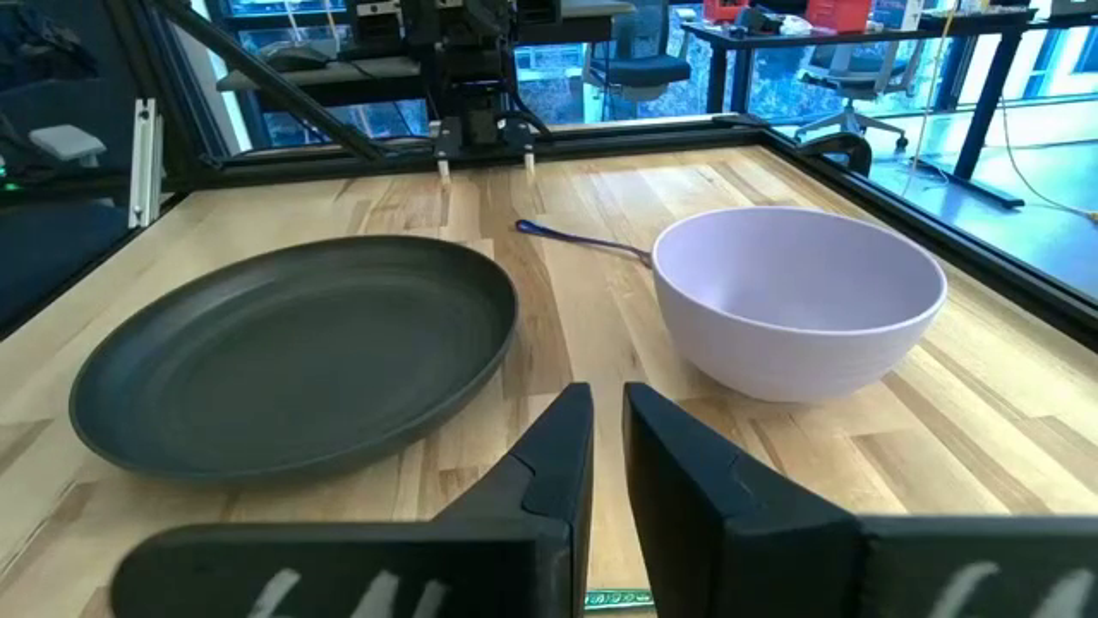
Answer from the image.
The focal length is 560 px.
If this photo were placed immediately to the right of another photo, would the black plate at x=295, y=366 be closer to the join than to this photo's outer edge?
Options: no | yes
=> yes
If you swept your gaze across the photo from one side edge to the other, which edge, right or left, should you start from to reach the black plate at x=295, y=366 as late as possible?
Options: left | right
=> right
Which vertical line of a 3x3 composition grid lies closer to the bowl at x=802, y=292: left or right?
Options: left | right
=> right
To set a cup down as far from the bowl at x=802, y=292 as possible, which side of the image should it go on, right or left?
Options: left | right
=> left
